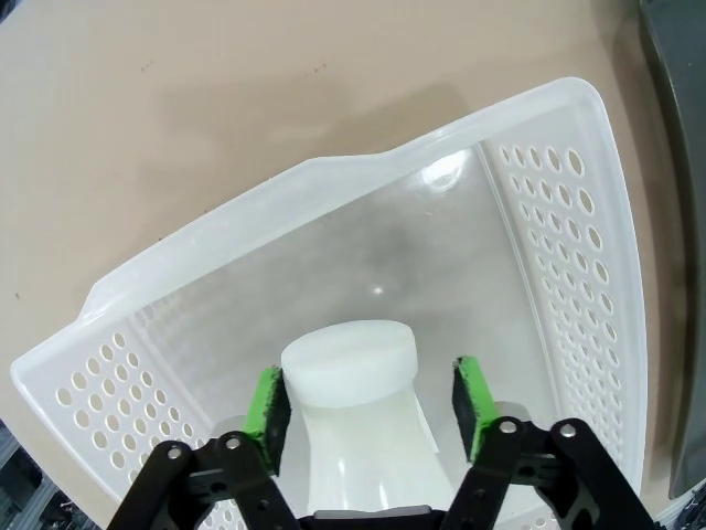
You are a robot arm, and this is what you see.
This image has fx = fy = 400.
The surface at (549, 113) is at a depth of 9.7 centimetres.
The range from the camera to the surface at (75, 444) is 12.2 centimetres.
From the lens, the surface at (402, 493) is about 13.2 centimetres away.
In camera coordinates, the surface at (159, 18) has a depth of 12.9 centimetres.
